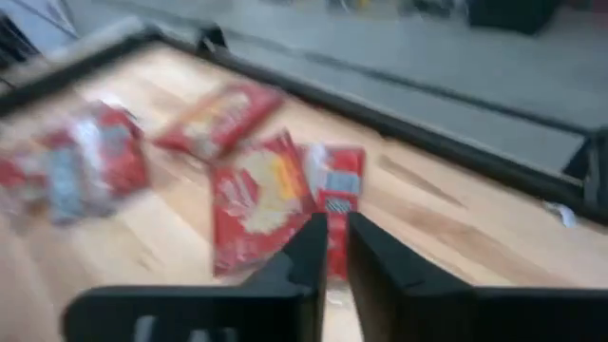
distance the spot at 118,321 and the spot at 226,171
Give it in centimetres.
approximately 31.4 cm
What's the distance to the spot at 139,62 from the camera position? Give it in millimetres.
approximately 624 mm
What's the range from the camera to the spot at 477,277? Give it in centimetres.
approximately 24.4 cm
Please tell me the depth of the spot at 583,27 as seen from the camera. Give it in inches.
approximately 76.5 in
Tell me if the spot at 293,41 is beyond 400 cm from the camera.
no
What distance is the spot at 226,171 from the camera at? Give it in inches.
approximately 13.4 in
